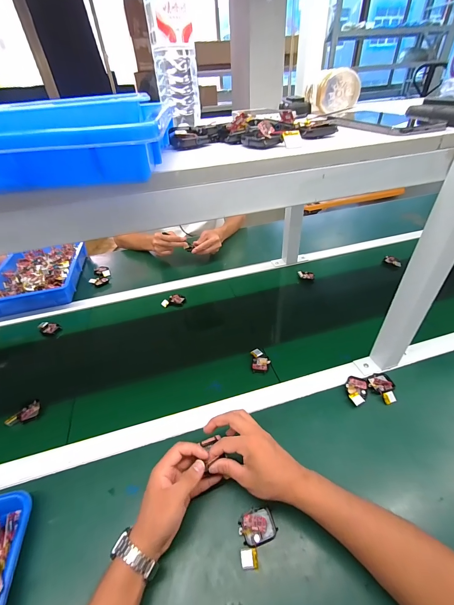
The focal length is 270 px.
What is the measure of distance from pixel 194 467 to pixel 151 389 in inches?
9.37

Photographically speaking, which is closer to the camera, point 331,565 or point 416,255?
point 331,565

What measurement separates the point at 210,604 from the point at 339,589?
0.506 feet

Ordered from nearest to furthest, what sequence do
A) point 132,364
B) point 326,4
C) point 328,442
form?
1. point 328,442
2. point 326,4
3. point 132,364

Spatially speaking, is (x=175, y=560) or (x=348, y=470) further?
(x=348, y=470)

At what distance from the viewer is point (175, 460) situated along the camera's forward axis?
370 millimetres

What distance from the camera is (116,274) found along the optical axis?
2.861ft

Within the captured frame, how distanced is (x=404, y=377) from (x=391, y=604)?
0.324 meters

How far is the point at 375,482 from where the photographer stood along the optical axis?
1.328 feet

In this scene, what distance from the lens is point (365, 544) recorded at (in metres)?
0.308

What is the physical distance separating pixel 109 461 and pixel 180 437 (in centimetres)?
11.8

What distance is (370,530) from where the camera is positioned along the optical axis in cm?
31.1

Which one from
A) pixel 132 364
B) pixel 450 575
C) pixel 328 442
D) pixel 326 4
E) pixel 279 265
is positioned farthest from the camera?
pixel 132 364

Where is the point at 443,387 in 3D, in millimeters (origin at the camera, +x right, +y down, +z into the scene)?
(403, 158, 503)

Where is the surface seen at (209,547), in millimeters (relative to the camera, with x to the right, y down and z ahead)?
(-23, 325, 359)

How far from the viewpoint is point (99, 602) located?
28.8 cm

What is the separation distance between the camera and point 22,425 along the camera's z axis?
50.5 centimetres

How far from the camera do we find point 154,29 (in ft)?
1.242

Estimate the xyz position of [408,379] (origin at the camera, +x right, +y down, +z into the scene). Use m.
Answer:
(0.342, 0.145, 0.511)

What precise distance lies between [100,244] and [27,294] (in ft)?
5.859

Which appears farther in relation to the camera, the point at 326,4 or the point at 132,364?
the point at 132,364

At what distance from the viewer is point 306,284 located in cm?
82.9

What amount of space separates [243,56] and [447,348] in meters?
2.438
